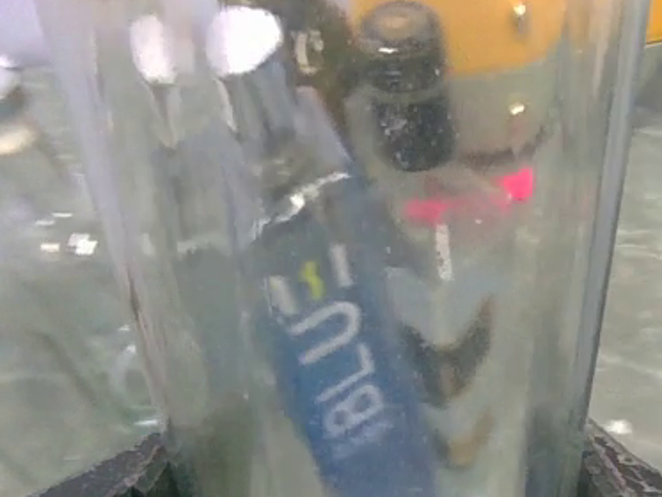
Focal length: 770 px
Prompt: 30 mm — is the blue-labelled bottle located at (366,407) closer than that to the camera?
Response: no

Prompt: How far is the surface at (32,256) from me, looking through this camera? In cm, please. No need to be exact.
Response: approximately 42 cm

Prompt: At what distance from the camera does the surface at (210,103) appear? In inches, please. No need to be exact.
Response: approximately 3 in

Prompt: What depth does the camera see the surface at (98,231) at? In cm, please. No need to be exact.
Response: approximately 43 cm

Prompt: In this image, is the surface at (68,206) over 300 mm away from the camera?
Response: yes

